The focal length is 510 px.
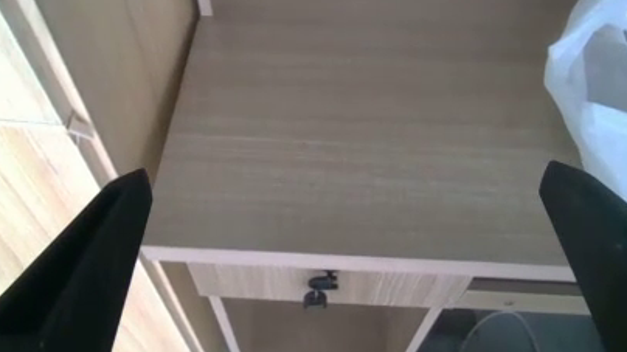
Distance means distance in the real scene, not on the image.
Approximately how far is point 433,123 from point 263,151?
181 millimetres

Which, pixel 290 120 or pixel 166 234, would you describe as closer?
pixel 166 234

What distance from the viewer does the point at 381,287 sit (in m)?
0.535

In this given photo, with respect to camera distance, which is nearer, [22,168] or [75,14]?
[75,14]

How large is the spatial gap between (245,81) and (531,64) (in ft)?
1.081

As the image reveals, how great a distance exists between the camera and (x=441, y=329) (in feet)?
3.713

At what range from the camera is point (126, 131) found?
1.562 feet

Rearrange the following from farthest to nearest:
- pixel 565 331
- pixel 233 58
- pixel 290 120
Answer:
1. pixel 565 331
2. pixel 233 58
3. pixel 290 120

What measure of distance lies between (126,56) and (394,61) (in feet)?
0.978

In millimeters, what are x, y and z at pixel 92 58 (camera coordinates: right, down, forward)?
(-175, -92, 403)

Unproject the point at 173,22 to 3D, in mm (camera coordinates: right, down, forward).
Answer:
(-157, -169, 574)

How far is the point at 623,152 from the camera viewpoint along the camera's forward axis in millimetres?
418

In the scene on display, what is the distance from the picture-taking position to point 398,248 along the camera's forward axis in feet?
1.493

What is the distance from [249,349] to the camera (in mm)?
949

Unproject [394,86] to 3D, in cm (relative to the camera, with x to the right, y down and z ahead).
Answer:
(8.8, -9.8, 58.2)

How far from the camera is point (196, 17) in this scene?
64.7 centimetres

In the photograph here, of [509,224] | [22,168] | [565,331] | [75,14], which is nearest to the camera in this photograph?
[75,14]

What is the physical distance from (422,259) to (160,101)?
321 mm

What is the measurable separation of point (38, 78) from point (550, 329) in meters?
1.138

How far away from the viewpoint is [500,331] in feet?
3.717

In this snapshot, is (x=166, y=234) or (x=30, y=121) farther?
(x=166, y=234)

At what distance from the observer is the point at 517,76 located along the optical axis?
1.963 ft

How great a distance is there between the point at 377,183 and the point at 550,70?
0.186 m
